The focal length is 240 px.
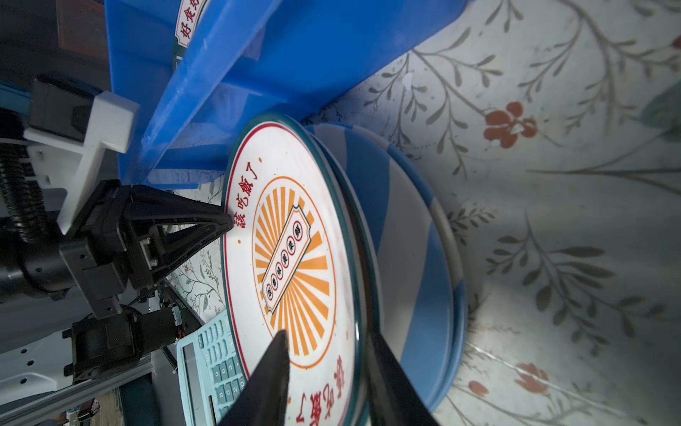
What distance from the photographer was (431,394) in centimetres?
11.6

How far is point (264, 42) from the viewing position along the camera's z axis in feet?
0.34

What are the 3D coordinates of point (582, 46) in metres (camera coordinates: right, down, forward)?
(0.096, -0.057, 0.090)

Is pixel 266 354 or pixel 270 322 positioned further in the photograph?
pixel 270 322

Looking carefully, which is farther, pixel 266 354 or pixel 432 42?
pixel 432 42

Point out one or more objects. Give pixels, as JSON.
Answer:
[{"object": "blue-white striped plate", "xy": [405, 258]}]

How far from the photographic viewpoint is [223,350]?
0.29m

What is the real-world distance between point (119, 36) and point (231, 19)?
341 mm

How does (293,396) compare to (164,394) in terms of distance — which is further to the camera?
(164,394)

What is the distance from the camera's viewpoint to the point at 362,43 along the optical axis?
12.0 cm

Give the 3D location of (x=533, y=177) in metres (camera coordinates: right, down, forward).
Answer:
(0.087, -0.012, 0.101)

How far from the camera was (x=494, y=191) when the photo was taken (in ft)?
0.36

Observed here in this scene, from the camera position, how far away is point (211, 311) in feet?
1.18

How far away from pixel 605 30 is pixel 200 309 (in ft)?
1.59

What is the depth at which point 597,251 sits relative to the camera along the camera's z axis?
90 mm

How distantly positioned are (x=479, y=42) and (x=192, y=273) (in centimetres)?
45.9

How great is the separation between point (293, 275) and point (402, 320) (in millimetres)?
75

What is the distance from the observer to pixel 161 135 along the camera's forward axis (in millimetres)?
152
